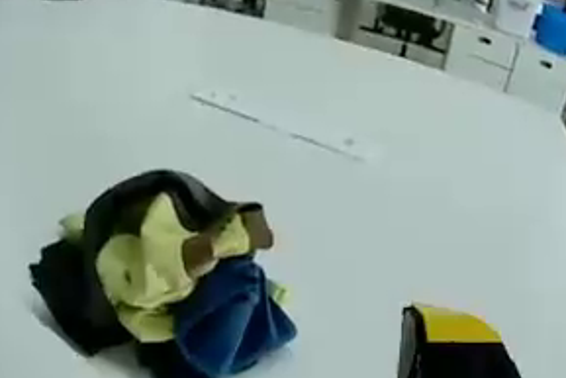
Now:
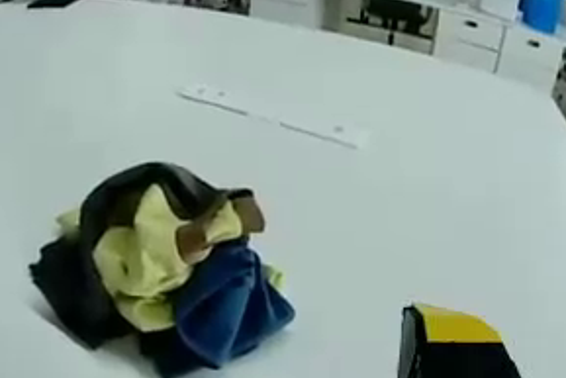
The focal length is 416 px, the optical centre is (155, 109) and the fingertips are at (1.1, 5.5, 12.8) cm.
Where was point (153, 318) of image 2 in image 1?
[154, 329]
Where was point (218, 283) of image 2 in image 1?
[222, 297]
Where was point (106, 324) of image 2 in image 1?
[105, 331]
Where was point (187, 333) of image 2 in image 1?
[187, 347]
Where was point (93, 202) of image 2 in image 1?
[98, 209]
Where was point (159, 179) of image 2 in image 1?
[168, 188]
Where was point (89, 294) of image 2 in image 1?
[89, 301]
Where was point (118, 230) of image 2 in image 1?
[123, 238]
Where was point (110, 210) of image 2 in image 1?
[116, 217]
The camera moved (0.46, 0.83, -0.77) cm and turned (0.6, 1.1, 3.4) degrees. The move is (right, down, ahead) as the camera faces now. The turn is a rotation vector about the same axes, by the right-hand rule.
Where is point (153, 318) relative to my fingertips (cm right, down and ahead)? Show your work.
In image 1: (154, 329)
Lens distortion: too large to triangulate
Depth by eye ~ 25.5 cm
Right of the camera ~ -0.1 cm
Down from the camera ~ 14.1 cm
From the fingertips = (right, down, depth) - fingertips = (-0.1, 14.1, 25.5) - (1.1, 5.5, 12.8) = (-1.2, 8.6, 12.7) cm
Between the fingers? no
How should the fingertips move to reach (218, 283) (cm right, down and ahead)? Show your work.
In image 1: (222, 297)
Lens distortion: too large to triangulate
Depth by eye ~ 26.4 cm
Right of the camera ~ 4.3 cm
Down from the camera ~ 11.9 cm
From the fingertips = (right, down, depth) - fingertips = (4.3, 11.9, 26.4) - (1.1, 5.5, 12.8) = (3.2, 6.4, 13.6) cm
Between the fingers? no
